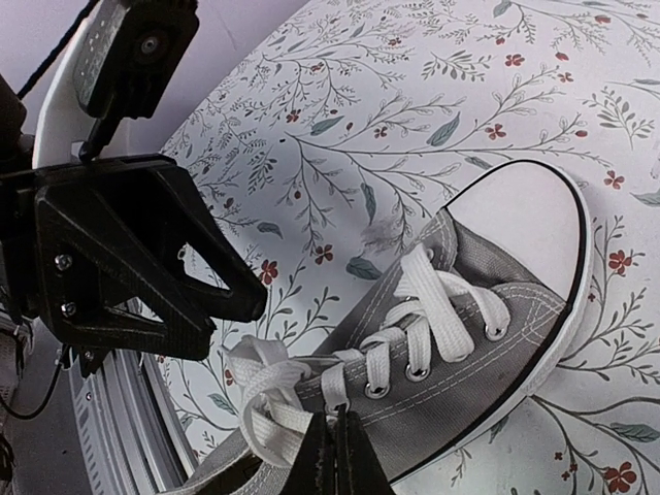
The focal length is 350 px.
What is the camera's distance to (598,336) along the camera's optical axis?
0.419 feet

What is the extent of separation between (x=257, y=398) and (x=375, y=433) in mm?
46

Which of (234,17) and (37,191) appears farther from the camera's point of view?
(234,17)

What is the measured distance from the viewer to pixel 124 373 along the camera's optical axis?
0.939ft

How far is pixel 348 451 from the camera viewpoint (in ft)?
0.233

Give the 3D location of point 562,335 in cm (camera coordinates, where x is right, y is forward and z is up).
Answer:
(9.4, 11.9, -3.7)

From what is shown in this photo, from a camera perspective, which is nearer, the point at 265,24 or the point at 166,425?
the point at 166,425

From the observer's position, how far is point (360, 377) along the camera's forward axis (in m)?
0.119

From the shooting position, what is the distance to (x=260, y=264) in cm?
25.7

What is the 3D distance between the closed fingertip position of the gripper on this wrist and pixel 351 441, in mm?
20

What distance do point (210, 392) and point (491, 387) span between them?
0.189 metres

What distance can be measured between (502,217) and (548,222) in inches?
0.78

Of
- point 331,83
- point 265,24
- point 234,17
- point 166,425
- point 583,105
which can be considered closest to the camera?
point 583,105

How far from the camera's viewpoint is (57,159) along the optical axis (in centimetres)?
11.3

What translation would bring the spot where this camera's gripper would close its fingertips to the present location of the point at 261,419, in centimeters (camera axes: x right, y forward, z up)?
(-2.6, 2.1, -1.0)

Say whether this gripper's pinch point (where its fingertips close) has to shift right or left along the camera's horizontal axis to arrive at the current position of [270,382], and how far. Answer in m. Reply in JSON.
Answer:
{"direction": "left", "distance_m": 0.023}

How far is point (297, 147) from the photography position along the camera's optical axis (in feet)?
0.975

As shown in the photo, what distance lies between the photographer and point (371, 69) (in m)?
0.299

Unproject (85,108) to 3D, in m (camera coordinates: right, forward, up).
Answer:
(-0.089, 0.098, 0.049)

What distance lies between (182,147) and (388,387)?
0.422 metres

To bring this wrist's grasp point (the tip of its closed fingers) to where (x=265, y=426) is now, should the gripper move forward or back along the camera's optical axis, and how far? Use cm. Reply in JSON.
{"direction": "forward", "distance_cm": 2.1}

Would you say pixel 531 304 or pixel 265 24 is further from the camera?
pixel 265 24

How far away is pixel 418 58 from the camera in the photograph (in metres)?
0.275

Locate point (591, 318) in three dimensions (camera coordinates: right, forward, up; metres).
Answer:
(0.123, 0.133, -0.034)

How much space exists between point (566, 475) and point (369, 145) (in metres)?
0.241

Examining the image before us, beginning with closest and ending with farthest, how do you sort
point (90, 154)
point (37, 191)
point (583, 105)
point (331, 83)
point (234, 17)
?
1. point (37, 191)
2. point (90, 154)
3. point (583, 105)
4. point (331, 83)
5. point (234, 17)

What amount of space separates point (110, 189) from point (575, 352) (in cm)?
21.6
